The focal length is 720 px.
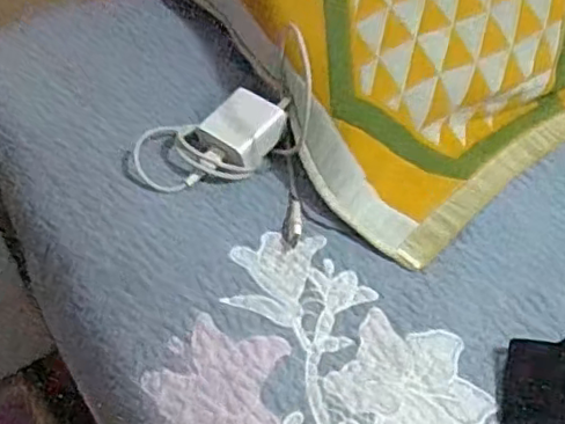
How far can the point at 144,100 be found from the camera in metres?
0.51

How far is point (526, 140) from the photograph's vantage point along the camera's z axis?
1.646ft

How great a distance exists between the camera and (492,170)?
486 mm

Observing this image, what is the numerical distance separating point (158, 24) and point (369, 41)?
18.2 cm

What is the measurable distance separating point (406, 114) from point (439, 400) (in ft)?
0.60

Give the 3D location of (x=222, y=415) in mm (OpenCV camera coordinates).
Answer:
(-32, 108, 384)

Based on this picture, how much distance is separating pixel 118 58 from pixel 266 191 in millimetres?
158

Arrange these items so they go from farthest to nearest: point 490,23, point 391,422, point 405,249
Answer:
point 490,23 > point 405,249 > point 391,422

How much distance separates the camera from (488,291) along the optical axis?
436 mm

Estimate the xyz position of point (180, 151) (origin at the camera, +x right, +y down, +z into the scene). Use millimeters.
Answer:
(-68, -40, 478)

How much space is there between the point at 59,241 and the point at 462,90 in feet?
0.92

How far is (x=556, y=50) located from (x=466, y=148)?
0.10 meters

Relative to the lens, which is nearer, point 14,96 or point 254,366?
point 254,366

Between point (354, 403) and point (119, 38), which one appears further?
point (119, 38)

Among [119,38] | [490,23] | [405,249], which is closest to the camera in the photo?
[405,249]

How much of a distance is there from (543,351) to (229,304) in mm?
174

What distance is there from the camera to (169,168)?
0.47 meters

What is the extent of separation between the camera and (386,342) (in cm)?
41.0

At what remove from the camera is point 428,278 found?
0.44m

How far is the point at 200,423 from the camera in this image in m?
0.39

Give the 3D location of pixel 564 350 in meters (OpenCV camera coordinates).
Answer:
(0.150, 0.074, 0.387)

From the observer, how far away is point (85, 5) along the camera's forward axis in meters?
0.57
